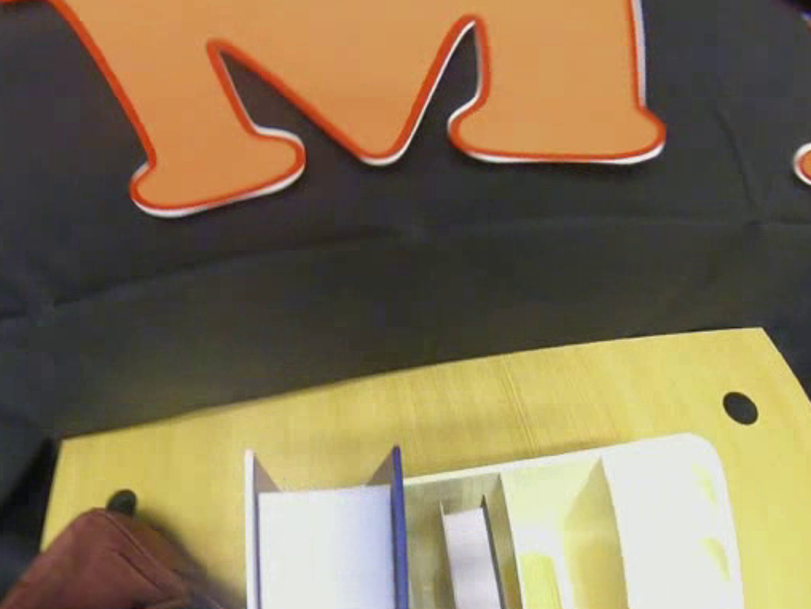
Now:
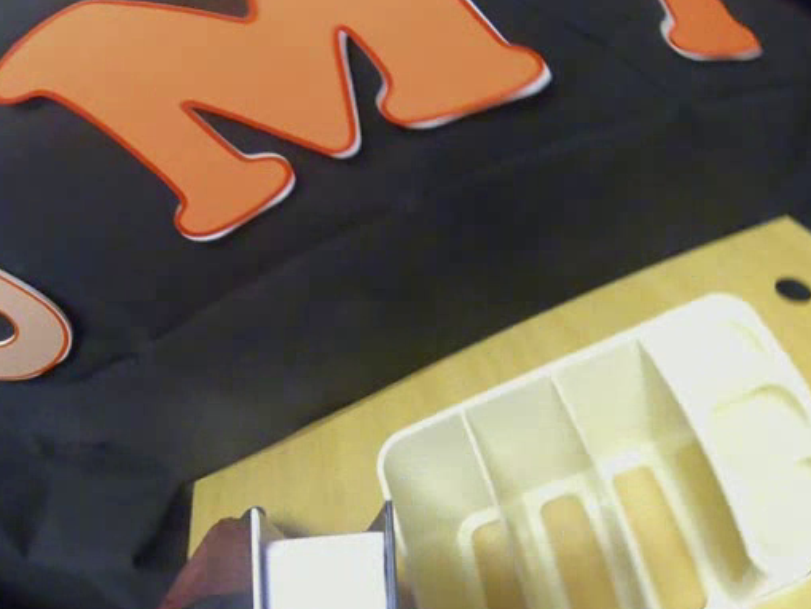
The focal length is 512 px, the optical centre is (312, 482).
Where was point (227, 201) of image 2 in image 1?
[205, 176]
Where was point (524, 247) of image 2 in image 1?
[504, 301]
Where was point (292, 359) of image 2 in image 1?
[204, 351]
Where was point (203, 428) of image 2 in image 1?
[84, 394]
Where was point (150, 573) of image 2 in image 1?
[3, 539]
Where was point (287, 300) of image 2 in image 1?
[224, 294]
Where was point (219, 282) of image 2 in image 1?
[150, 263]
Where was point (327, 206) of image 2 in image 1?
[321, 213]
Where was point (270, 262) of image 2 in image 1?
[222, 252]
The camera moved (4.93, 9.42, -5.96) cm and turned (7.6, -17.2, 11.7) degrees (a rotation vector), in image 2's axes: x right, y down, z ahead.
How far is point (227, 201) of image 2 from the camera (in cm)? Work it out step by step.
Same point in image 1: (205, 176)
Lens distortion: too large to triangulate
Depth ≈ 37.5 cm
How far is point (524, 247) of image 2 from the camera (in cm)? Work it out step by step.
Same point in image 1: (504, 301)
Lens distortion: too large to triangulate
Depth ≈ 46.4 cm
